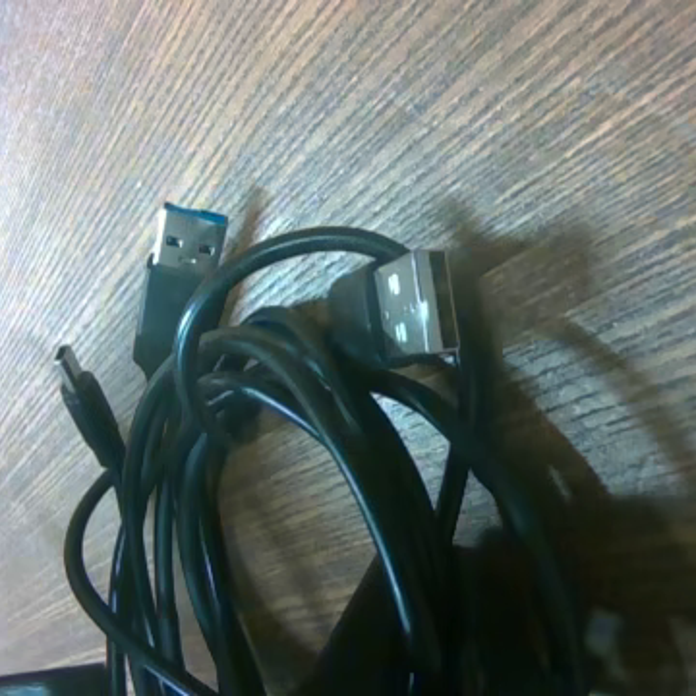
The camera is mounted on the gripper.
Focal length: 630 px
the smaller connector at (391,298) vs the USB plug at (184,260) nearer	smaller connector
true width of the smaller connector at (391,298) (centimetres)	1.4
